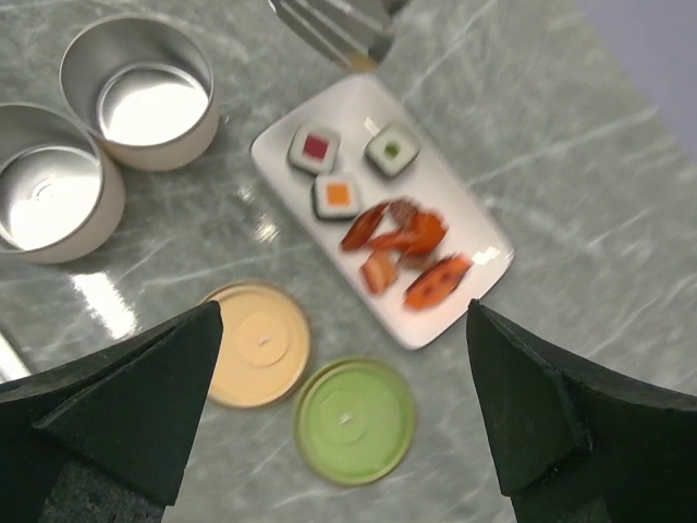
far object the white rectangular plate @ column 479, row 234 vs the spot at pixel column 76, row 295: white rectangular plate @ column 479, row 234
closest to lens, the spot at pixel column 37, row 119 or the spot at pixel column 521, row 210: spot at pixel column 37, row 119
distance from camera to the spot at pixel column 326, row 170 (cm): 39.7
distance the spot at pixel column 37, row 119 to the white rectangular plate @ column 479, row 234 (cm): 40.0
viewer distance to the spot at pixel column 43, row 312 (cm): 35.8
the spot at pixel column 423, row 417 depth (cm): 41.5
